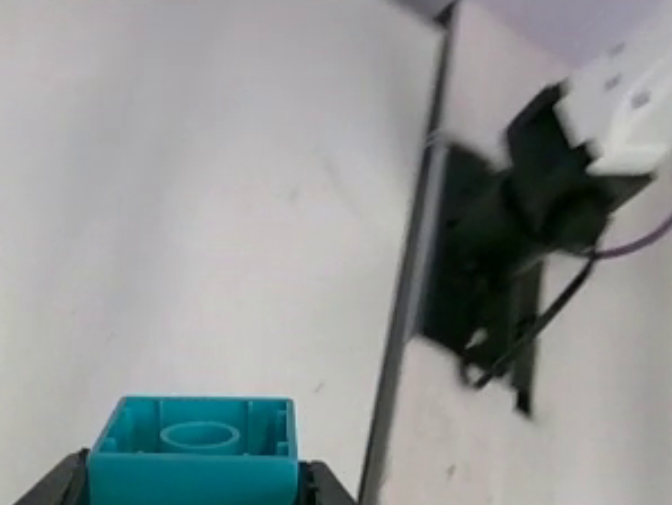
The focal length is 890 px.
<question>I'm checking: the spot at <204, 93> further than 200 centimetres from the camera?</question>
<answer>Nope</answer>
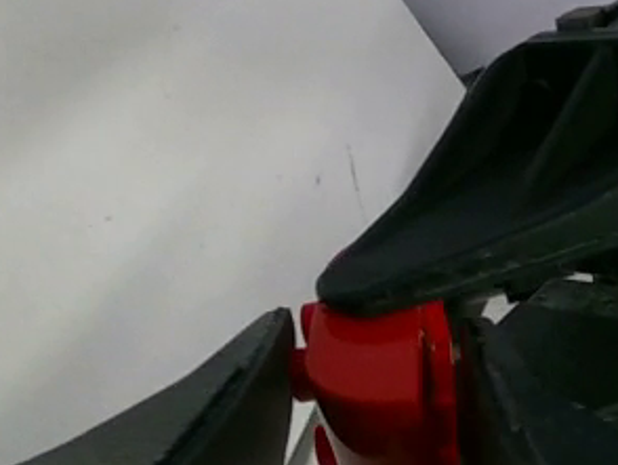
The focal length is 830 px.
<question>I'm checking: the spot at <143, 137> further than 37 centimetres from the camera?</question>
<answer>Yep</answer>
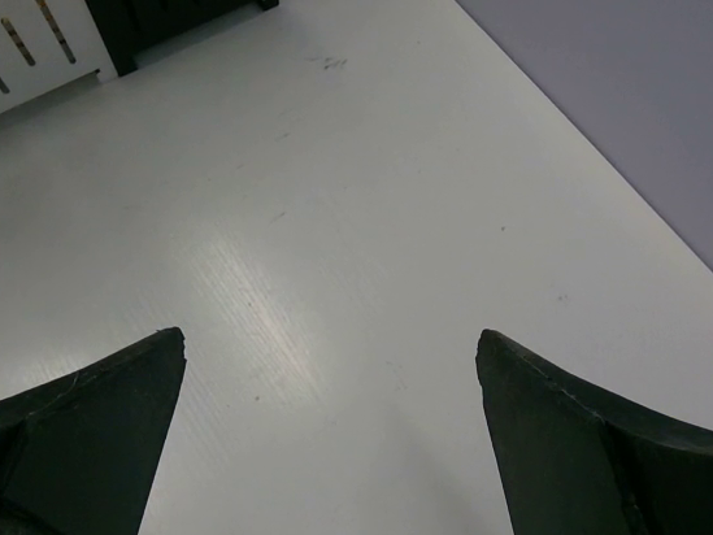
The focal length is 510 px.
<question>I'm checking: the spot at <666, 139> further than 20 centimetres from the camera?</question>
<answer>Yep</answer>
